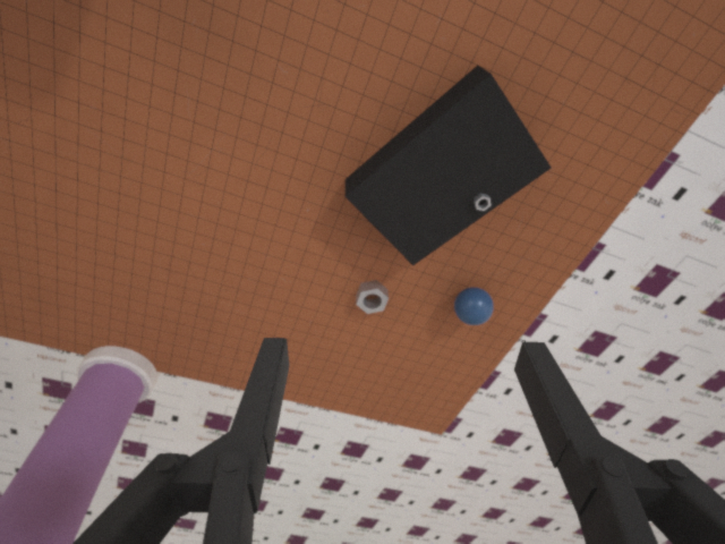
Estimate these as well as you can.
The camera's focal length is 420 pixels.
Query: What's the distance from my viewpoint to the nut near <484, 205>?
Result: 37.5 cm
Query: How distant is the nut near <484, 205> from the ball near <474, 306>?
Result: 12.3 cm
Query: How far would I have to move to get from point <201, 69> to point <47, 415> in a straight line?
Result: 211.2 cm
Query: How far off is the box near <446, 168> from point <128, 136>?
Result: 28.3 cm
